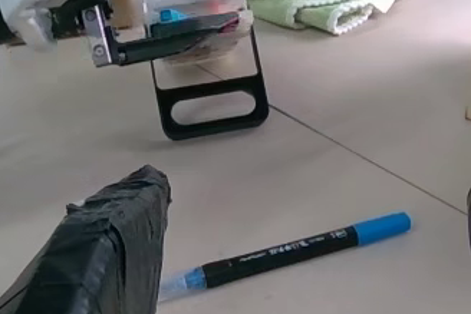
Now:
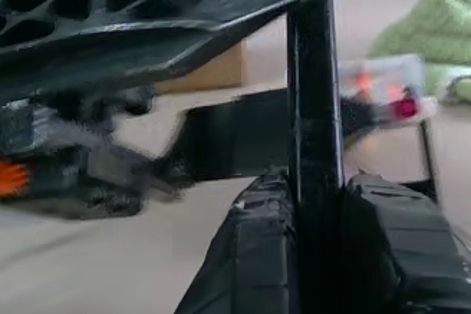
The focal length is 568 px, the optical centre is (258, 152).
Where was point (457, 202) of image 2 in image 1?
[287, 93]
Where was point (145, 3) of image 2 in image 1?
moved
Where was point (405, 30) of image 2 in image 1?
out of view
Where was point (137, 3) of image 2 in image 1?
moved
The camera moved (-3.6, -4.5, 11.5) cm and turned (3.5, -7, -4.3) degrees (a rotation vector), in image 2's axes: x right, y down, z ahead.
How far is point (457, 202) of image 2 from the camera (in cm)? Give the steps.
Same point in image 1: (287, 93)
Lens distortion: small
With the camera's turn undone = (287, 93) rotated by (-3.5, 7, 4.3) degrees = (360, 132)
Disparity in x = 360 - 457 = -97 px
Pixels from centre = 360 - 258 = 102 px
Depth = (focal length · move right - pixels from centre · move ahead) / disparity = (568 · (-3.6) - 102 · 11.5) / (-97) = (-2044.8 - 1173) / (-97) = -3217.8 / (-97) = 33.2 cm
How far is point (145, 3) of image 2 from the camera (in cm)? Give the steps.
Same point in image 1: it moved, so can't triangulate
Depth ≈ 9.8 cm
